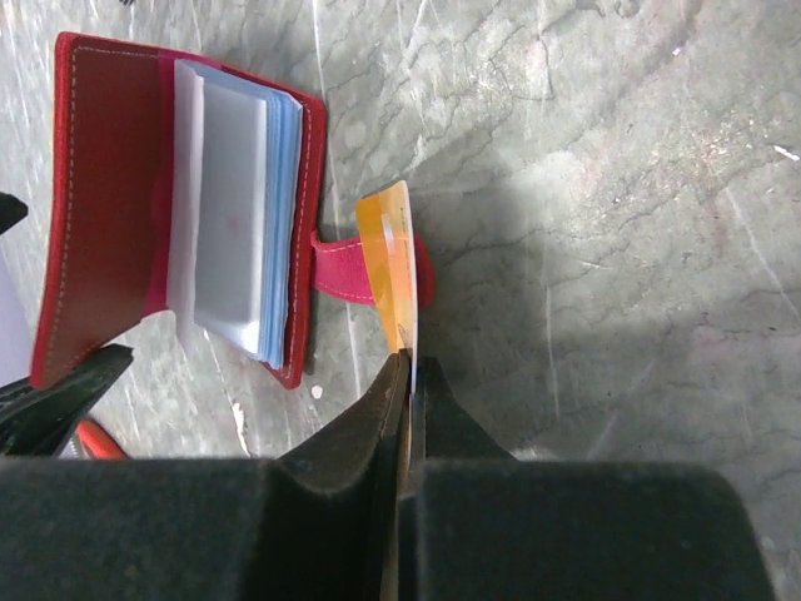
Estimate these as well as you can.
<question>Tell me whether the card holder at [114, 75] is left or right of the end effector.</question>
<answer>Hmm, left.</answer>
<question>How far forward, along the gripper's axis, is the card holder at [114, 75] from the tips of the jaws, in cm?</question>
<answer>The card holder at [114, 75]: 7.1cm.</answer>
